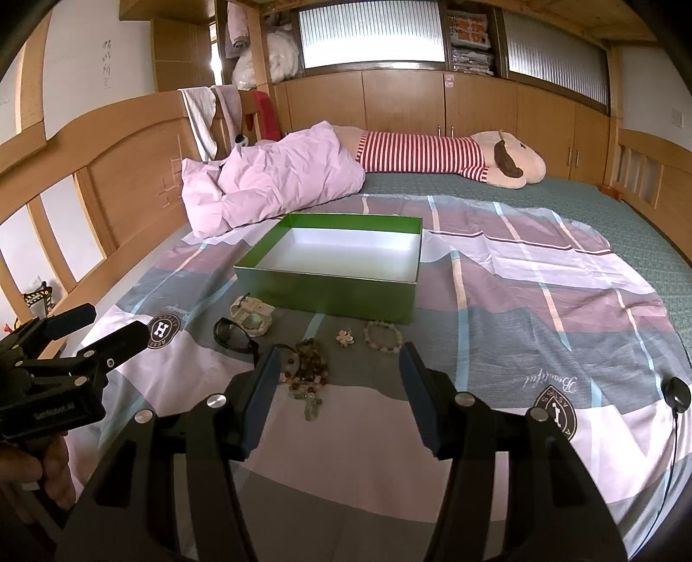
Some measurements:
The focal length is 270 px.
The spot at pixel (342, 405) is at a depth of 27.0 centimetres.
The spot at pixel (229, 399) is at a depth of 7.5 centimetres.
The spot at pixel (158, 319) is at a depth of 39.7 centimetres.
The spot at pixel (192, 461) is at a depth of 4.8 centimetres.
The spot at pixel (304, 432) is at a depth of 24.6 centimetres.
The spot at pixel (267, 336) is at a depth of 36.3 centimetres.
